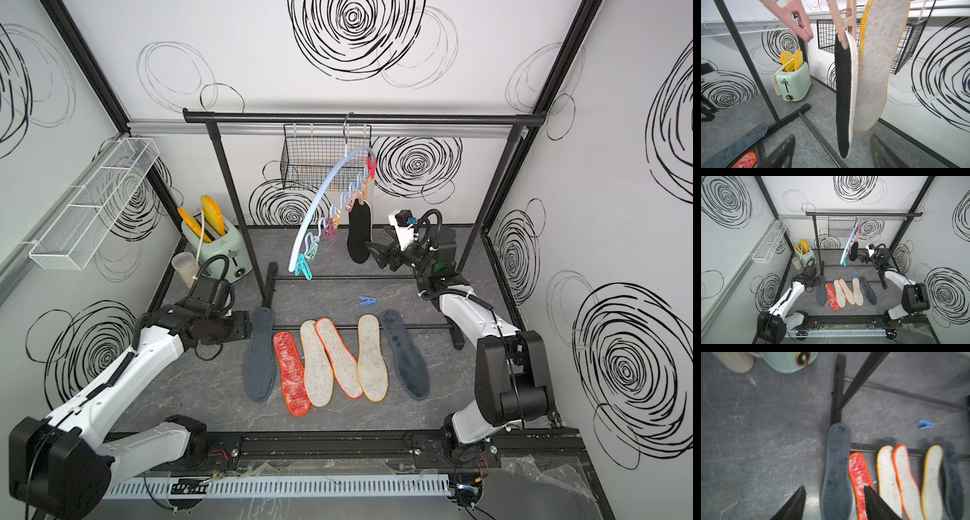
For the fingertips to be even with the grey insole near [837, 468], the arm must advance 104 mm.
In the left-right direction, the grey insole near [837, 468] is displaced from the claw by 6 mm to the right.
